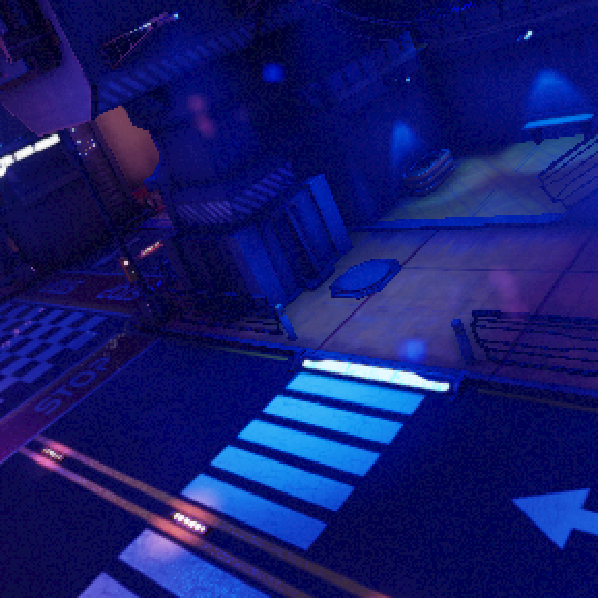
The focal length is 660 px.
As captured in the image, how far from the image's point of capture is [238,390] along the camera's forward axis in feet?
56.8

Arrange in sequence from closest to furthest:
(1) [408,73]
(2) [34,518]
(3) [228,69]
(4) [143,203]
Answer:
(2) [34,518]
(3) [228,69]
(1) [408,73]
(4) [143,203]

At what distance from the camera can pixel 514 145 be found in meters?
23.8

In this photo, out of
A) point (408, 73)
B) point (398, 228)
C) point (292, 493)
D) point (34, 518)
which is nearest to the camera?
point (292, 493)

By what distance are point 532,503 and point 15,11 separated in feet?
46.7

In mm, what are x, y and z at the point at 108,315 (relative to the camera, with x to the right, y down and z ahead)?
(-7154, 400, 25933)

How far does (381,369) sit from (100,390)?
9.42 meters

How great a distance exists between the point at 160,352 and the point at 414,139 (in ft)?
38.6

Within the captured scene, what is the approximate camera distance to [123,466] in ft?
54.1

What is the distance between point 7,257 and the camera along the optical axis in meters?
37.1

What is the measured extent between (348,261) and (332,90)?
5.70m

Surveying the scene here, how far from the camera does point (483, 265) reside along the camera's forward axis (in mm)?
17269

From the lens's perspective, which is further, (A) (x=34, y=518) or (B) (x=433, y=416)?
(A) (x=34, y=518)

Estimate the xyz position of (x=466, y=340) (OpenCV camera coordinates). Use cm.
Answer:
(345, 75, 1369)

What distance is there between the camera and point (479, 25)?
872 inches

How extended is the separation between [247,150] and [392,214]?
5.88m

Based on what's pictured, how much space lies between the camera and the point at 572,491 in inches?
419

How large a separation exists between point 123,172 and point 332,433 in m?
28.2

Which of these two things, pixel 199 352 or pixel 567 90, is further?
pixel 567 90

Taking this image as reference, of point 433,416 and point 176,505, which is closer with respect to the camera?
point 433,416

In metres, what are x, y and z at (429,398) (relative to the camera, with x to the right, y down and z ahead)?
(2.70, 1.92, 13.95)

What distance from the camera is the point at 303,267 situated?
20.4 meters

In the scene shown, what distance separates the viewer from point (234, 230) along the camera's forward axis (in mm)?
19056
